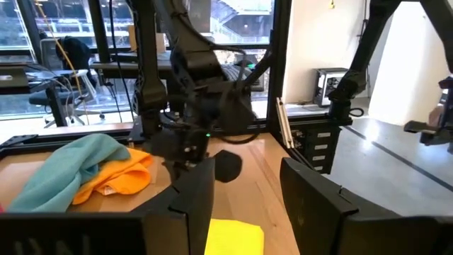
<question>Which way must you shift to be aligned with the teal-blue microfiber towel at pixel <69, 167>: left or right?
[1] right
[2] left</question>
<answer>2</answer>
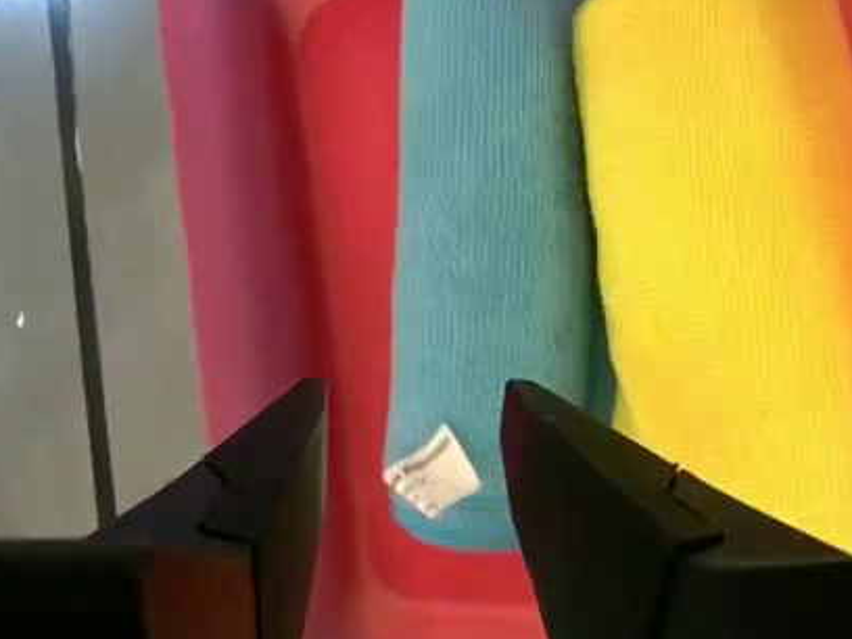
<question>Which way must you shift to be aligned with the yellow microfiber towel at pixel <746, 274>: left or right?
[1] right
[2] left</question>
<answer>1</answer>
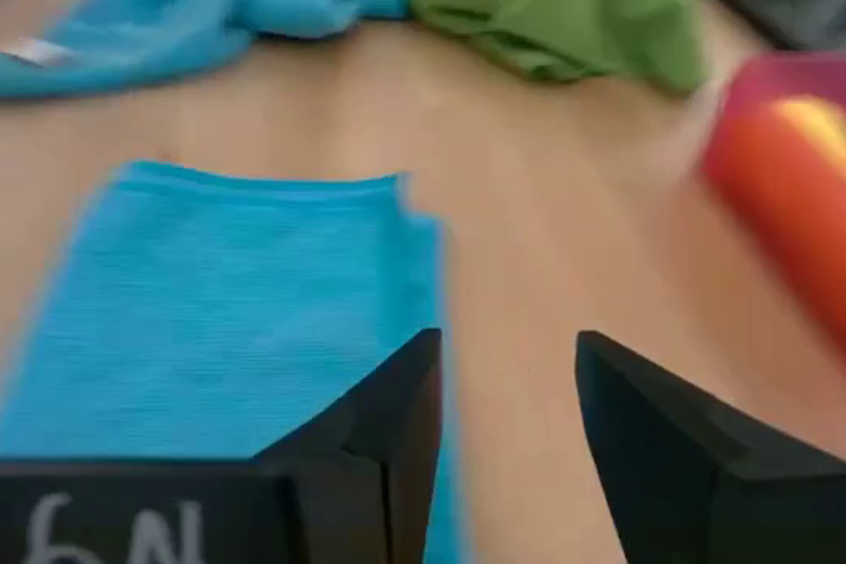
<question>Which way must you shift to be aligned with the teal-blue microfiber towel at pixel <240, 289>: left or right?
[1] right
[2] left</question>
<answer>2</answer>
